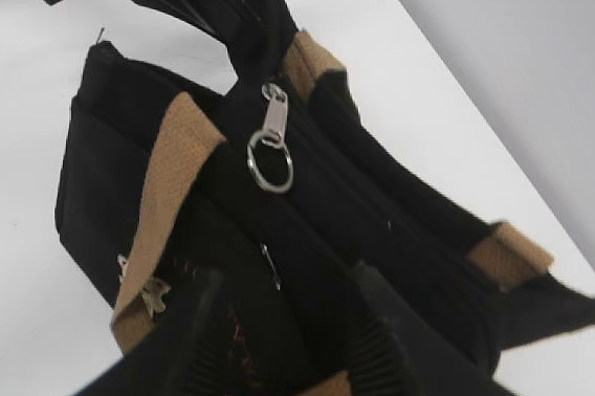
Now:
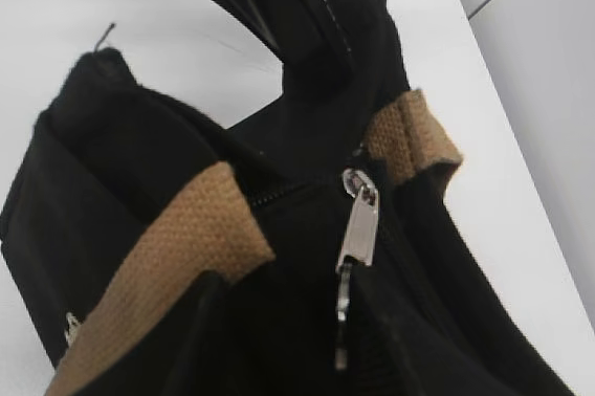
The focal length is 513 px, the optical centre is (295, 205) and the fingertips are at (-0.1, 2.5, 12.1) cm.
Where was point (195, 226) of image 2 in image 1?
[176, 135]
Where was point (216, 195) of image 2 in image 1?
[184, 111]
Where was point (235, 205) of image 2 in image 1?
[196, 115]
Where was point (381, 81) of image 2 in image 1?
[279, 29]
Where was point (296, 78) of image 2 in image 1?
[234, 50]
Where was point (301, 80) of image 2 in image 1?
[238, 51]
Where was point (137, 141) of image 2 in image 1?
[132, 93]
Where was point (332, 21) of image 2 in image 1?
[242, 3]
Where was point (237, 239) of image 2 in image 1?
[201, 133]
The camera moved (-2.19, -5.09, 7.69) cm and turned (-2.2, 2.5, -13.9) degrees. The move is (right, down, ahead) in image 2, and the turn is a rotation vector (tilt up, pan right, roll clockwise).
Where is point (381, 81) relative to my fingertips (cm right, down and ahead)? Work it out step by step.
Match in image 1: (279, 29)
Lens distortion: small
Corrected for the turn = (279, 29) rotated by (2.2, -2.5, 13.9) degrees = (302, 5)
Parallax in x = 302 − 381 = -79 px
Pixels from centre = 302 − 295 = 7 px
Depth = (focal length × move right − pixels from centre × move ahead) ÷ parallax = (513 × (-2.19) − 7 × 7.69) ÷ (-79) = (-1123.47 − 53.83) ÷ (-79) = -1177.3 ÷ (-79) = 14.9 cm
Right of the camera = (x − centre x) × depth ÷ focal length = (381 − 295) × 14.9 ÷ 513 = 2.5 cm
Down from the camera = (y − centre y) × depth ÷ focal length = (81 − 205) × 14.9 ÷ 513 = -3.6 cm
Offset = (right, down, depth) − fingertips = (2.5, -3.6, 14.9) − (-0.1, 2.5, 12.1) = (2.6, -6.1, 2.8) cm
Between the fingers? no
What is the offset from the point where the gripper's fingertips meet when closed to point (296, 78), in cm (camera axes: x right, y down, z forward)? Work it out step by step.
Match in image 1: (234, 50)
Lens distortion: small
Corrected for the turn = (234, 50) rotated by (2.2, -2.5, 13.9) degrees = (253, 15)
Parallax in y = 15 − 78 = -63 px
Pixels from centre = 15 − 205 = -190 px
Depth = (focal length × move down − pixels from centre × move ahead) ÷ parallax = (513 × (-5.09) − (-190) × 7.69) ÷ (-63) = (-2611.17 − (-1461.1)) ÷ (-63) = -1150.07 ÷ (-63) = 18.3 cm
Right of the camera = (x − centre x) × depth ÷ focal length = (296 − 295) × 18.3 ÷ 513 = 0.0 cm
Down from the camera = (y − centre y) × depth ÷ focal length = (78 − 205) × 18.3 ÷ 513 = -4.5 cm
Offset = (right, down, depth) − fingertips = (0.0, -4.5, 18.3) − (-0.1, 2.5, 12.1) = (0.1, -7.0, 6.2) cm
Between the fingers? no
